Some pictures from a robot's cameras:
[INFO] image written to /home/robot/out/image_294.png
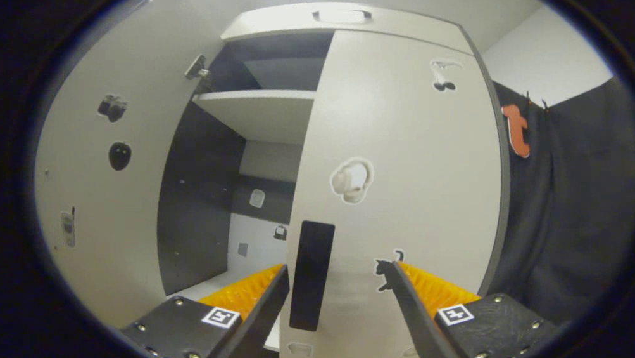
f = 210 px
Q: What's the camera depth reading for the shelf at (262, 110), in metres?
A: The shelf at (262, 110) has a depth from the camera of 0.334 m.
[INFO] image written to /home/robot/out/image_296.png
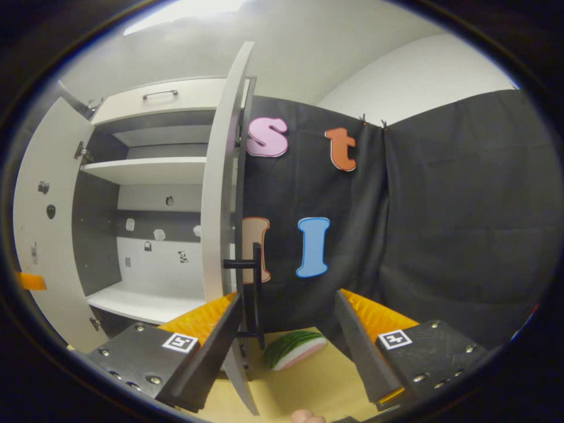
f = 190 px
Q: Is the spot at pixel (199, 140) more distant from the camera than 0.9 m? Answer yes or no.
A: no
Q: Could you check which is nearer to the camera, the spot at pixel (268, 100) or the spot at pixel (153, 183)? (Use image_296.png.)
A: Between the spot at pixel (268, 100) and the spot at pixel (153, 183), the lens is nearest to the spot at pixel (153, 183).
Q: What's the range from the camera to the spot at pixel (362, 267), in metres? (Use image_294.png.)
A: The z-distance from the camera to the spot at pixel (362, 267) is 0.167 m.
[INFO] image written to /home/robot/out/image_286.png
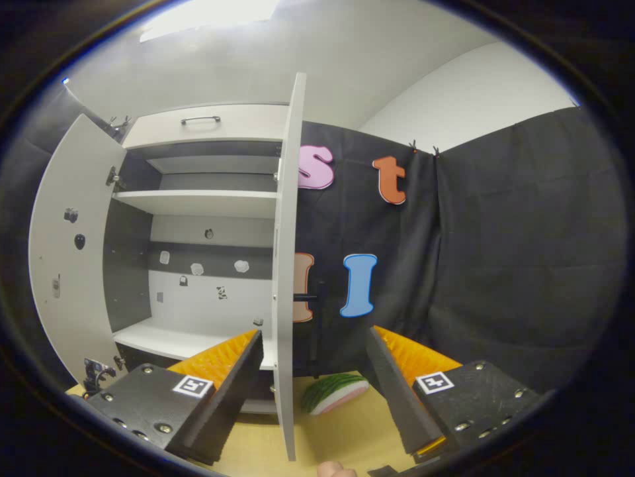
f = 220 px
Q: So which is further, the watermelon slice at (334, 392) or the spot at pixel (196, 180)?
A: In this photo, of the watermelon slice at (334, 392) and the spot at pixel (196, 180), the more distant one is the spot at pixel (196, 180).
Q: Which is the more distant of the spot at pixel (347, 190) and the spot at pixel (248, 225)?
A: Given the spot at pixel (347, 190) and the spot at pixel (248, 225), the farther one from the lens is the spot at pixel (347, 190).
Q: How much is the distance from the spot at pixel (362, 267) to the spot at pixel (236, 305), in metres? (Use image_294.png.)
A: The vector from the spot at pixel (362, 267) to the spot at pixel (236, 305) has a length of 0.120 m.
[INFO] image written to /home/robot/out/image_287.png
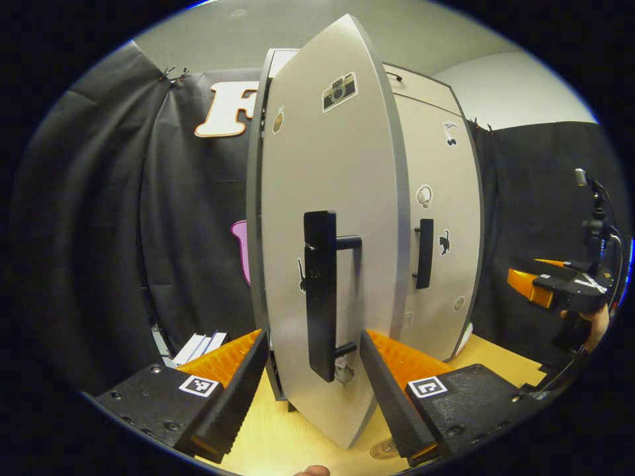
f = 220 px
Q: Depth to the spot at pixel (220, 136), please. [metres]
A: The spot at pixel (220, 136) appears at a camera distance of 0.550 m.
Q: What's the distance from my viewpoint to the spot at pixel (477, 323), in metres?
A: The spot at pixel (477, 323) is at a depth of 0.796 m.
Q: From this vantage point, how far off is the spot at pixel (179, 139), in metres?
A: The z-distance from the camera to the spot at pixel (179, 139) is 0.516 m.
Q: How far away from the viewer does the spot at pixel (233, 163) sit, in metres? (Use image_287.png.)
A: Seen from the camera, the spot at pixel (233, 163) lies at a depth of 0.575 m.
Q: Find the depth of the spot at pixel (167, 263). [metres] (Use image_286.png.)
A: The camera is separated from the spot at pixel (167, 263) by 0.627 m.
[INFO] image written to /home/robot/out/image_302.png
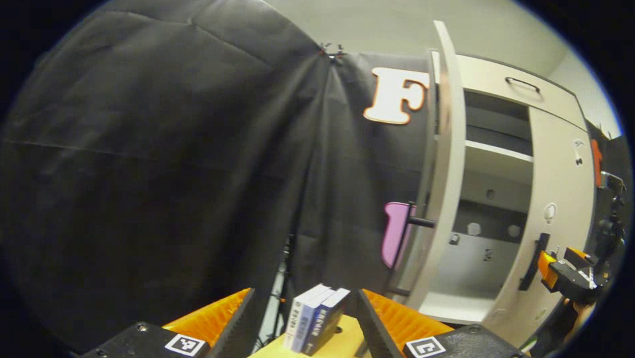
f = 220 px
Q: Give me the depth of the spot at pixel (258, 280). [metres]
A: From the look of it, the spot at pixel (258, 280) is 0.665 m from the camera.
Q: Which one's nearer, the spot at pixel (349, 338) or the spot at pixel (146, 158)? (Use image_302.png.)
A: Of the spot at pixel (349, 338) and the spot at pixel (146, 158), nearest the camera position is the spot at pixel (146, 158).
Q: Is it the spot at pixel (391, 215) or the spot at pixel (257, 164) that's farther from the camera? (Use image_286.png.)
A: Given the spot at pixel (391, 215) and the spot at pixel (257, 164), the farther one from the lens is the spot at pixel (391, 215).
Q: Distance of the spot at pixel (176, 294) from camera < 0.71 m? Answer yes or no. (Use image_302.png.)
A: yes
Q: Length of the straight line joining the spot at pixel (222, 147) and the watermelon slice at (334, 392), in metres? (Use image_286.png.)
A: A straight line from the spot at pixel (222, 147) to the watermelon slice at (334, 392) would be 0.916 m long.
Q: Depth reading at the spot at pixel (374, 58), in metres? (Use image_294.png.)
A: Relative to the camera, the spot at pixel (374, 58) sits at a depth of 0.216 m.
